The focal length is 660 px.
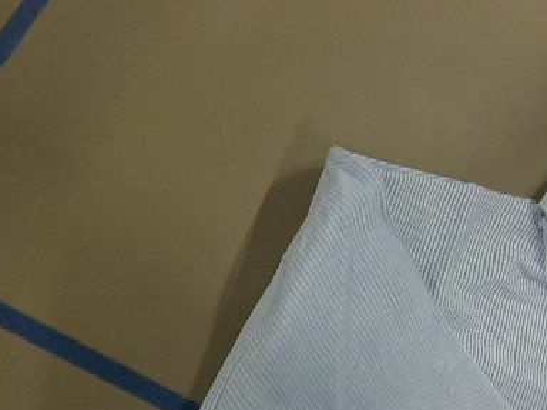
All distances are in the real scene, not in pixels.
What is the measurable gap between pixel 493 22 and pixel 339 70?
12.7 centimetres

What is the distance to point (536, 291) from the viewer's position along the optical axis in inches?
15.96

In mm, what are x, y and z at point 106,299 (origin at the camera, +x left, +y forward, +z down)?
(80, 312, 45)

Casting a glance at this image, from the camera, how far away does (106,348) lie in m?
0.31

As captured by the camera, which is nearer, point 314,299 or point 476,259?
point 314,299

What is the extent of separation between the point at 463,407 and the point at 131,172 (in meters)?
0.22

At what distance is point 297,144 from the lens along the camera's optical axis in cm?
37.2

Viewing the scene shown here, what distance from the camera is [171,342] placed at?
1.044 feet

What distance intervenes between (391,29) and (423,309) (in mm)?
174

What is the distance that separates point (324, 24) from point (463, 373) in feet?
0.71

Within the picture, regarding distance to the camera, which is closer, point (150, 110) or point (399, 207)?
point (150, 110)

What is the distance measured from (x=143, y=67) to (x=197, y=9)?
49 millimetres

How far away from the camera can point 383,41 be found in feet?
1.36

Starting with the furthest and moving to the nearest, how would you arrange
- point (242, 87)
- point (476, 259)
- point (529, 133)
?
1. point (529, 133)
2. point (476, 259)
3. point (242, 87)

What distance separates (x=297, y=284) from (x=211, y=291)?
0.05 meters

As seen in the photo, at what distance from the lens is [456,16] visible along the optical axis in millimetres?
440

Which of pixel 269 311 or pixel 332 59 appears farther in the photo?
pixel 332 59

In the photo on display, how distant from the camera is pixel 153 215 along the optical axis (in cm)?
33.2

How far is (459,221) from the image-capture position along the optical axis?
0.40 m

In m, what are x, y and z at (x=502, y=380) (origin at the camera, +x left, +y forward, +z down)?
(-0.131, 0.375, 0.101)

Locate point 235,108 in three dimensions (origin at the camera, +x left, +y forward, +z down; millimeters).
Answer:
(21, 365, -52)

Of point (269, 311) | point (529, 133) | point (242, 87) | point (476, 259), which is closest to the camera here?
point (269, 311)

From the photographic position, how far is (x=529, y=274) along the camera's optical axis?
0.41m
